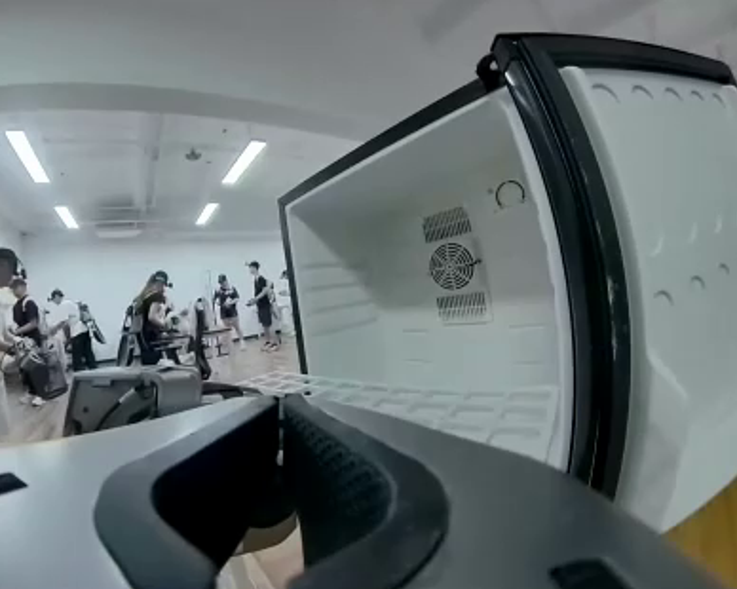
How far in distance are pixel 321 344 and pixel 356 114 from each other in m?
1.846

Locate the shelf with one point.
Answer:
(432, 407)

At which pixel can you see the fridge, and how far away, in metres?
(453, 278), 0.516 metres

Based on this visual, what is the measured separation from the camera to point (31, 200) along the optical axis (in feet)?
7.230

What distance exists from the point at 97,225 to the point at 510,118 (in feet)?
19.159

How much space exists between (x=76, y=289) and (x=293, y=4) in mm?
5304

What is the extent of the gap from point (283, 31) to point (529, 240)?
2061 mm

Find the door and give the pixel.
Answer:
[680,263]

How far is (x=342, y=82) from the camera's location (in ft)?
5.648

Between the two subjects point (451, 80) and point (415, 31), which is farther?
point (451, 80)

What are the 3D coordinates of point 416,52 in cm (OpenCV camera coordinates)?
(66.0, -243.0, 243.2)

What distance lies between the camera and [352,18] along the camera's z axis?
184.6cm

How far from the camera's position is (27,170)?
56.34 inches

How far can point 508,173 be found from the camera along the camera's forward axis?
1.405 feet

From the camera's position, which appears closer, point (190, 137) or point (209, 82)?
point (209, 82)

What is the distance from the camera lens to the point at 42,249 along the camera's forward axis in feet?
9.368

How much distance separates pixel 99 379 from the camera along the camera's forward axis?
0.142m

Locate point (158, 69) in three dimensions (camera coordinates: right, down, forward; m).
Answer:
(-0.967, -1.111, 0.884)

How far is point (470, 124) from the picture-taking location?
285 mm

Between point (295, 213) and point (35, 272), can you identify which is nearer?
point (295, 213)
